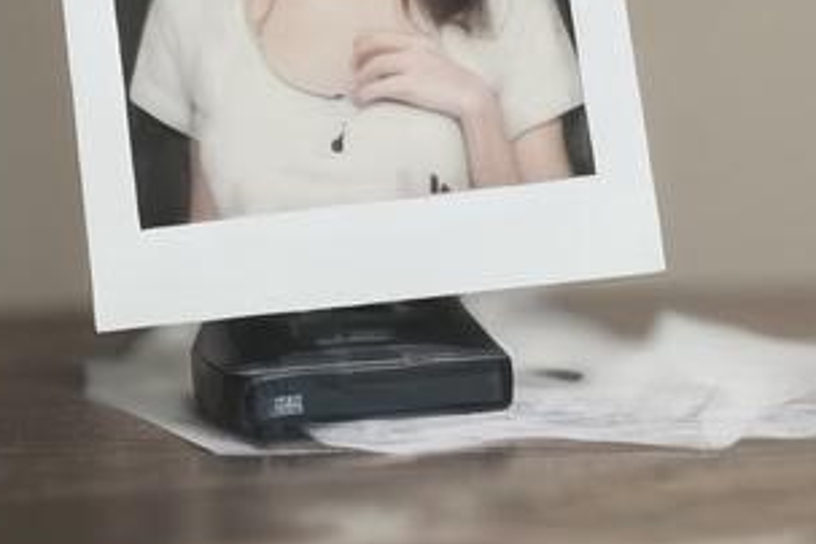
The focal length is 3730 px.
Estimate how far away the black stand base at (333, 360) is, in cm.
49.5
